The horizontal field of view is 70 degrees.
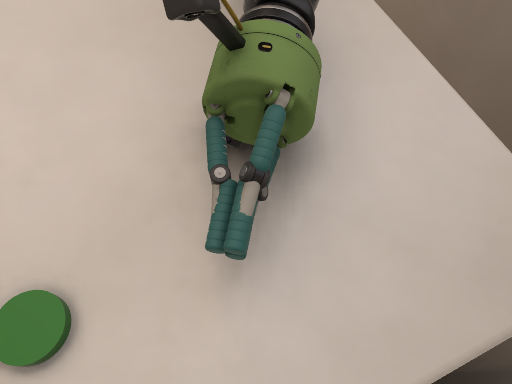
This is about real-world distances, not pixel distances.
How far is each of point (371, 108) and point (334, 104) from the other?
36 millimetres

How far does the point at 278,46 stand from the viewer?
0.792ft

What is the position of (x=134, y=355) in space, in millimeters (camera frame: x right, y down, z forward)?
(-82, 110, 248)

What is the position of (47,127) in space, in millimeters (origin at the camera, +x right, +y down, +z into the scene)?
(-188, -58, 331)

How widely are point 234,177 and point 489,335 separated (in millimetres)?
224

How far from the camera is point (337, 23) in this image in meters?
0.410

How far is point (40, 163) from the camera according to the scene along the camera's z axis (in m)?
0.314

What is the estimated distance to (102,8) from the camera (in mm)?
407

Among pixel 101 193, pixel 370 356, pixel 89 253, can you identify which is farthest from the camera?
pixel 101 193

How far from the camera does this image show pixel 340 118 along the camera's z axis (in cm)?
34.9

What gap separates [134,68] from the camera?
368mm

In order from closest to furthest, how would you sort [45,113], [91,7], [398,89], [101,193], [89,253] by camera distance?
[89,253] < [101,193] < [45,113] < [398,89] < [91,7]

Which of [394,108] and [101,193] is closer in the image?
[101,193]

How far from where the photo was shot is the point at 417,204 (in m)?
0.310

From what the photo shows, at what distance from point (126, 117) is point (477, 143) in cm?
32.6

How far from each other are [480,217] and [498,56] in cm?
99.7

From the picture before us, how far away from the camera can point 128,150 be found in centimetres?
32.3

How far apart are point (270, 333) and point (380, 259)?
10.2 centimetres

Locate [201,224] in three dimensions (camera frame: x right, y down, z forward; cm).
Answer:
(-4.4, 2.6, 29.4)

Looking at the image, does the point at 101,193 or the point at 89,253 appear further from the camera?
the point at 101,193

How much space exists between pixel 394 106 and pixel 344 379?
0.249 metres

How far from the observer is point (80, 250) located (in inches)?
11.03

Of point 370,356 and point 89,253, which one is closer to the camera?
point 370,356
